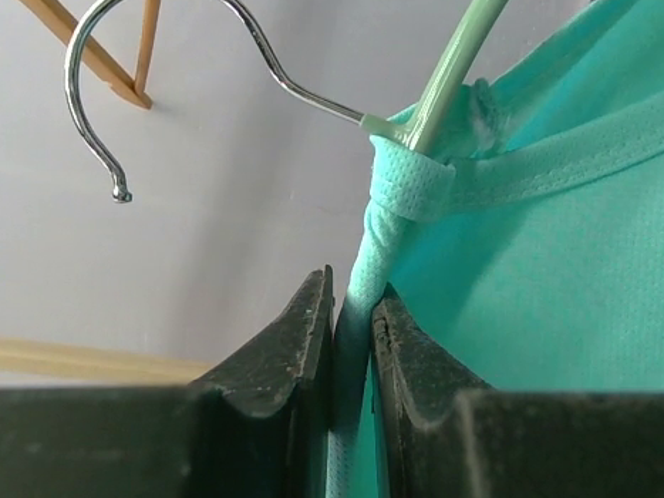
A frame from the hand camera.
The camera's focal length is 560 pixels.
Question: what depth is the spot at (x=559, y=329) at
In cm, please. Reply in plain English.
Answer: 16.9 cm.

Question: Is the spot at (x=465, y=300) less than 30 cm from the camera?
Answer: yep

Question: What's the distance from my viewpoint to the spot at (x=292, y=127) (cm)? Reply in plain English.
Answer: Its depth is about 55.7 cm.

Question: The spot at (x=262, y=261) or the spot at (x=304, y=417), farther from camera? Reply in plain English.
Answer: The spot at (x=262, y=261) is further away.

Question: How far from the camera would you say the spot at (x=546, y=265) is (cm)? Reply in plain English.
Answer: I'd estimate 16.6 cm.

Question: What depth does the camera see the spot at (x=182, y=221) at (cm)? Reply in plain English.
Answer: The camera is 57.1 cm from the spot at (x=182, y=221).

